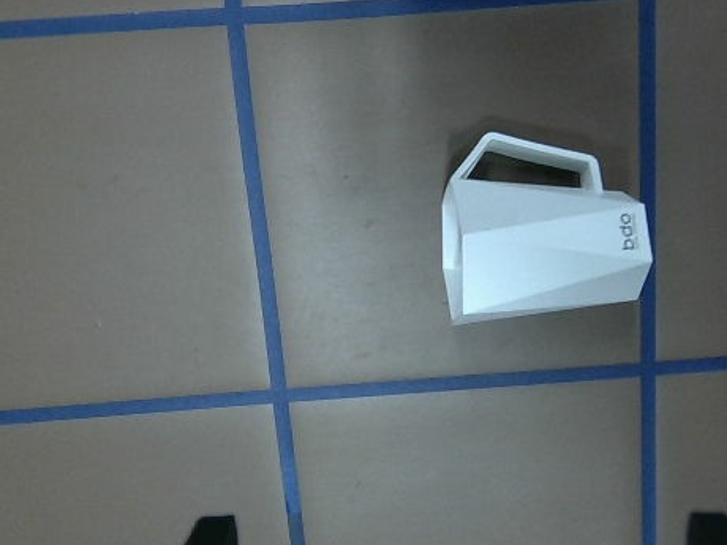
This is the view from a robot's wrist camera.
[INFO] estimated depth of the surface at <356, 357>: 47.4 cm
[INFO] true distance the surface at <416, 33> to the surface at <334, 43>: 4.8 cm
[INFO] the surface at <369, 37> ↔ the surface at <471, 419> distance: 25.1 cm
